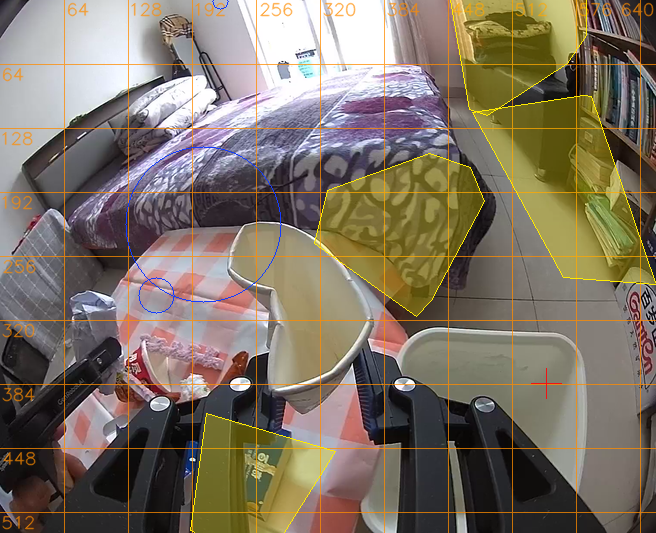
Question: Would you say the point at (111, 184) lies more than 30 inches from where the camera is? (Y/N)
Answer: Y.

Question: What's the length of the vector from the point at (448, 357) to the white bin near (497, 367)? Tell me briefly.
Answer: 3.0 inches or so.

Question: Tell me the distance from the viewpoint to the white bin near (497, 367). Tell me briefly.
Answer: 10.7 inches from the camera.

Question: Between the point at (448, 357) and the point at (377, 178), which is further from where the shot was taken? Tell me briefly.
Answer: The point at (377, 178) sits farther back.

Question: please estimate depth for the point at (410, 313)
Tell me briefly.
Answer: 22.7 inches from the camera.

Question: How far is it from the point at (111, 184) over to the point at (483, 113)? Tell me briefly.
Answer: My estimate is 94.4 inches.

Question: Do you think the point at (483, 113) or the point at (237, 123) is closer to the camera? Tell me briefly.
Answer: The point at (237, 123) is nearer the lens.

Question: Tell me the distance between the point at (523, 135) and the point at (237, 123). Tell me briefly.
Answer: Roughly 46.2 inches.

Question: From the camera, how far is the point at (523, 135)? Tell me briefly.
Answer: About 31.7 inches from the camera.

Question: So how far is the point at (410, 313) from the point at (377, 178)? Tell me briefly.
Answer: Close to 12.7 inches.

